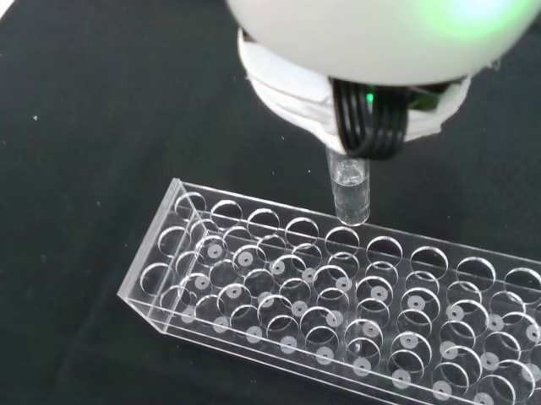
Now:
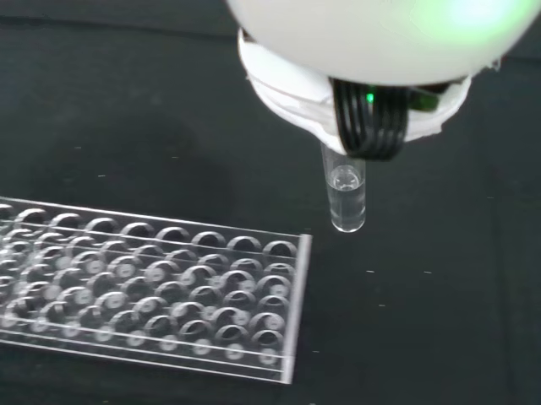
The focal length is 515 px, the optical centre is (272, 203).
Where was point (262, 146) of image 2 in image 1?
[488, 156]
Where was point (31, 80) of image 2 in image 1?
[224, 71]
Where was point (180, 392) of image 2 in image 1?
out of view
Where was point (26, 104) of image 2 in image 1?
[220, 97]
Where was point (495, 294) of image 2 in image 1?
out of view
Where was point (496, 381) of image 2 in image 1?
out of view
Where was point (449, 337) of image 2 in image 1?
out of view
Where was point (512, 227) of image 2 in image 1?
out of view
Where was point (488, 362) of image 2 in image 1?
out of view
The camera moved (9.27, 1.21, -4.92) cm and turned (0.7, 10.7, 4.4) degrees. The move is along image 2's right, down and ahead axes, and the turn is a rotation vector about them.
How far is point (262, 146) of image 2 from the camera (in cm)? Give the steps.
In image 1: (488, 156)
Lens distortion: small
Without the rotation = (488, 156) rotated by (-0.7, -10.7, -4.4) degrees = (378, 153)
Parallax in x = 378 − 262 = 116 px
Pixels from centre = 378 − 272 = 106 px
Depth = (focal length × move right − pixels from centre × move ahead) ÷ parallax = (515 × 9.27 − 106 × (-4.92)) ÷ 116 = (4774.05 − (-521.52)) ÷ 116 = 5295.57 ÷ 116 = 45.7 cm
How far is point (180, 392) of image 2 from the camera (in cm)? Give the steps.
In image 1: out of view, so can't triangulate
Estimated depth ≈ 35.6 cm
